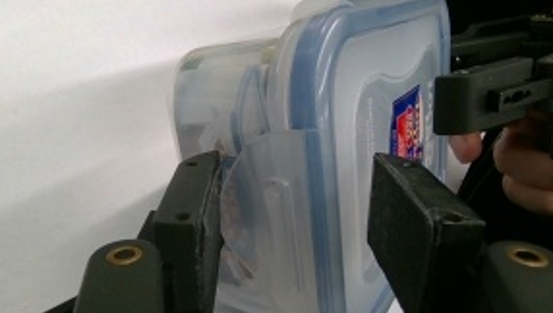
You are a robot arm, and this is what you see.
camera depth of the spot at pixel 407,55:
6 inches.
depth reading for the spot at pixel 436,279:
3 inches.
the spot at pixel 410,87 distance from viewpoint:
6 inches.
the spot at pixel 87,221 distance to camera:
5 inches.
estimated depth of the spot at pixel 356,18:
4 inches.
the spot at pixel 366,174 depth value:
5 inches.
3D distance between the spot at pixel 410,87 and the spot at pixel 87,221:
5 inches.
